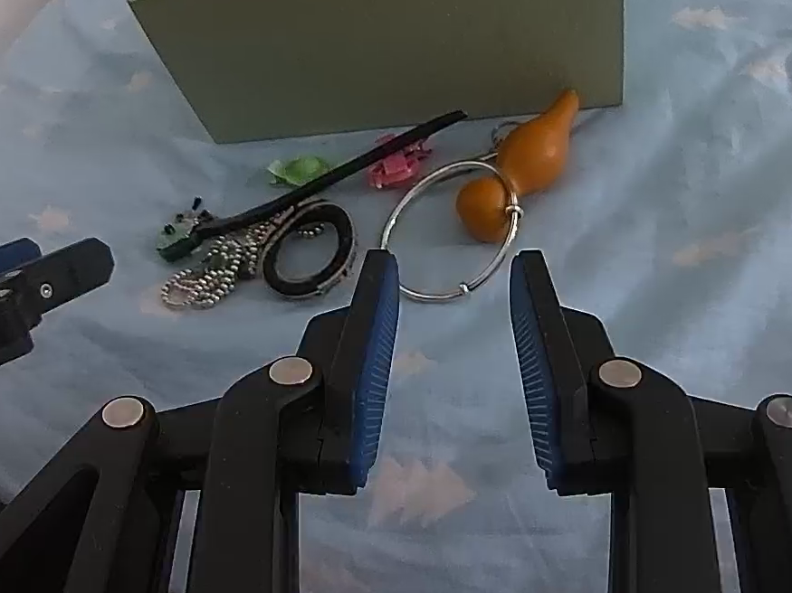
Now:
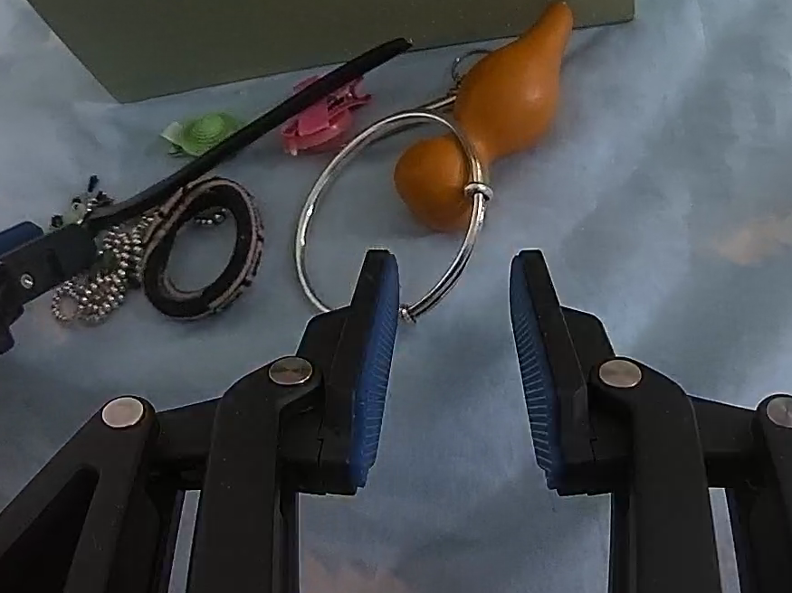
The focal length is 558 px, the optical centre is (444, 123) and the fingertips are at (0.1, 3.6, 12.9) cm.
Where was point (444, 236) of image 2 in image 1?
[489, 244]
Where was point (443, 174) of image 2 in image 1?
[491, 200]
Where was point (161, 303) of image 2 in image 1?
[278, 286]
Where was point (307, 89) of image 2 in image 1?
[387, 143]
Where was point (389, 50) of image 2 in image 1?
[449, 118]
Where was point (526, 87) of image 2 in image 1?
[545, 147]
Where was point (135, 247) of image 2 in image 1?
[250, 248]
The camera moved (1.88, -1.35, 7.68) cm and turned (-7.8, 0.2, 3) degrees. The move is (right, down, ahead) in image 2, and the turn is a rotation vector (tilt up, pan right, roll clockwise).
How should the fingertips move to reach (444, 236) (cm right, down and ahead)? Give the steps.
Match in image 1: (489, 244)
Lens distortion: small
With the camera's turn undone = (489, 244) rotated by (7.8, -0.2, -3) degrees = (490, 164)
Shift in y = 164 − 236 = -72 px
Pixels from centre = 164 − 123 = 41 px
Depth = (focal length × move down − pixels from centre × move ahead) ÷ shift = (558 × (-1.35) − 41 × 7.68) ÷ (-72) = (-753.3 − 314.88) ÷ (-72) = -1068.18 ÷ (-72) = 14.8 cm
Right of the camera = (x − centre x) × depth ÷ focal length = (444 − 444) × 14.8 ÷ 558 = 0.0 cm
Down from the camera = (y − centre y) × depth ÷ focal length = (236 − 123) × 14.8 ÷ 558 = 3.0 cm
From the fingertips = (right, down, depth) − fingertips = (0.0, 3.0, 14.8) − (0.1, 3.6, 12.9) = (-0.1, -0.6, 1.9) cm
Would closing now pinch that exact spot? no
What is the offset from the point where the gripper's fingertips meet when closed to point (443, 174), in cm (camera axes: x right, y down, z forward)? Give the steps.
Match in image 1: (491, 200)
Lens distortion: small
With the camera's turn undone = (491, 200) rotated by (7.8, -0.2, -3) degrees = (491, 121)
Shift in y = 121 − 174 = -53 px
Pixels from centre = 121 − 123 = -2 px
Depth = (focal length × move down − pixels from centre × move ahead) ÷ shift = (558 × (-1.35) − (-2) × 7.68) ÷ (-53) = (-753.3 − (-15.36)) ÷ (-53) = -737.94 ÷ (-53) = 13.9 cm
Right of the camera = (x − centre x) × depth ÷ focal length = (443 − 444) × 13.9 ÷ 558 = 0.0 cm
Down from the camera = (y − centre y) × depth ÷ focal length = (174 − 123) × 13.9 ÷ 558 = 1.3 cm
From the fingertips = (right, down, depth) − fingertips = (0.0, 1.3, 13.9) − (0.1, 3.6, 12.9) = (-0.1, -2.3, 1.0) cm
Would closing now pinch that exact spot? no
